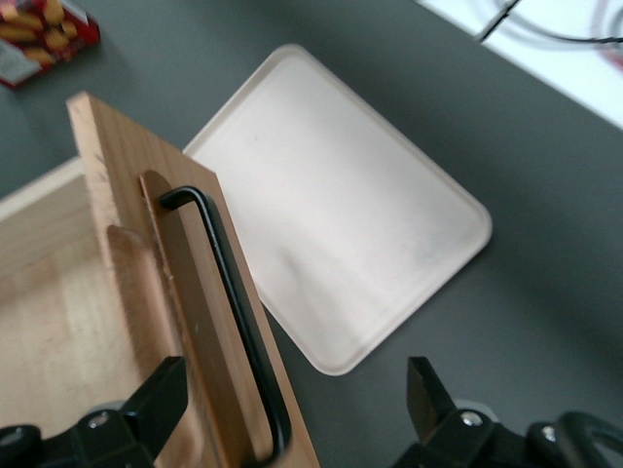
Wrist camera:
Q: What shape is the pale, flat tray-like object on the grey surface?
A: It is a rectangle with rounded corners.
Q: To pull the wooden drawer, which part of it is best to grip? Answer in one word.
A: Handle
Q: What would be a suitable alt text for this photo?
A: A robot's-eye view of a wooden box or drawer beside a pale tray on a grey surface, with black gripper parts at the bottom edge.
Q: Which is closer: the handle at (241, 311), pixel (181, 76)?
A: the handle at (241, 311)
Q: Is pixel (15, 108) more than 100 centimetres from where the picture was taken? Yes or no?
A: no
